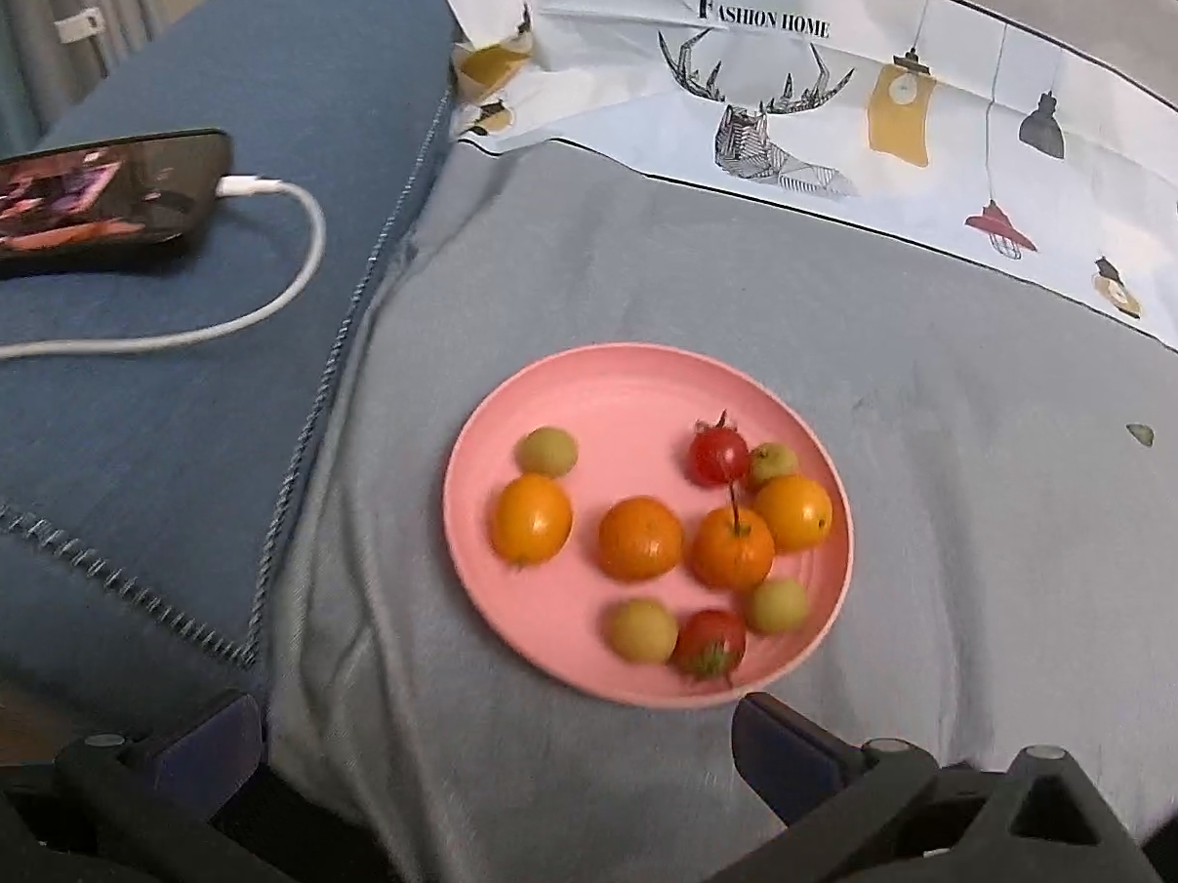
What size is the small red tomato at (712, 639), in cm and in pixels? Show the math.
Physical size ≈ 3.1 cm
Opposite edges: (700, 679), (722, 610)
Size in the image = sqrt((722 - 700)^2 + (679 - 610)^2) = 72 px
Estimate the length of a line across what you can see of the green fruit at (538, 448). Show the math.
Physical size ≈ 3.0 cm
Opposite edges: (517, 445), (576, 456)
Size in the image = sqrt((576 - 517)^2 + (456 - 445)^2) = 60 px
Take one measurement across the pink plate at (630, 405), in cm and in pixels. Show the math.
Physical size ≈ 19.9 cm
Opposite edges: (462, 432), (834, 618)
Size in the image = sqrt((834 - 462)^2 + (618 - 432)^2) = 416 px
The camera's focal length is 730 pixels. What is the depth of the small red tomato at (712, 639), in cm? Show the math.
Distance = focal length * physical size / size in the image = 730 * 3.1 / 72 = 31.4 cm
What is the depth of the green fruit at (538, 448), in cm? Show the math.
Distance = focal length * physical size / size in the image = 730 * 3.0 / 60 = 36.5 cm
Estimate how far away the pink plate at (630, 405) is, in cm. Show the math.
Distance = focal length * physical size / size in the image = 730 * 19.9 / 416 = 34.9 cm
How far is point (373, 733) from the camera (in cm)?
28.8
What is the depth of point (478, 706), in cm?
30.7
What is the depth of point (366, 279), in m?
0.394
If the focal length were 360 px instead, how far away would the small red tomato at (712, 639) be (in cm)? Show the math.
Distance = focal length * physical size / size in the image = 360 * 3.1 / 72 = 15.5 cm
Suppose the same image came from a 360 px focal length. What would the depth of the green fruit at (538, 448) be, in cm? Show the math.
Distance = focal length * physical size / size in the image = 360 * 3.0 / 60 = 18.0 cm
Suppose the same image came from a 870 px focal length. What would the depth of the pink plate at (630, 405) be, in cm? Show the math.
Distance = focal length * physical size / size in the image = 870 * 19.9 / 416 = 41.6 cm
